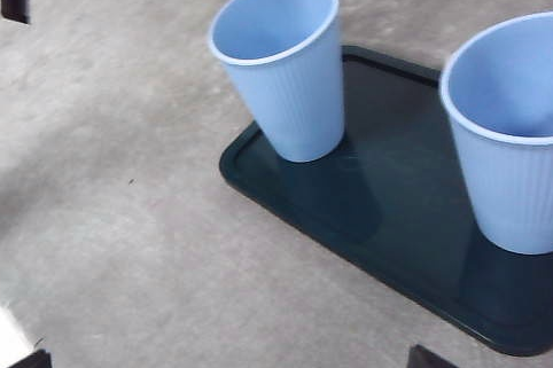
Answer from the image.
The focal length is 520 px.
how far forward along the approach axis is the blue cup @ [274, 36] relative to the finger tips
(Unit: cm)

29.2

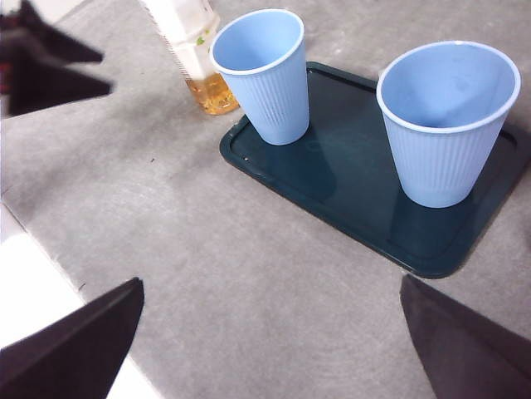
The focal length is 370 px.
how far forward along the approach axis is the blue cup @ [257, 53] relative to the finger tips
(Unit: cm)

28.8

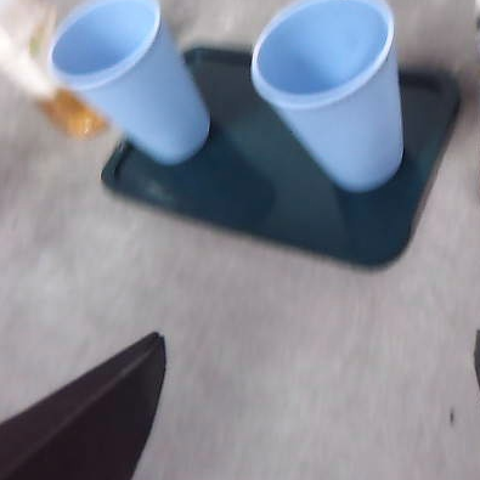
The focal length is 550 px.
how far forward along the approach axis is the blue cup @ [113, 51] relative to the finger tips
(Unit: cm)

32.9

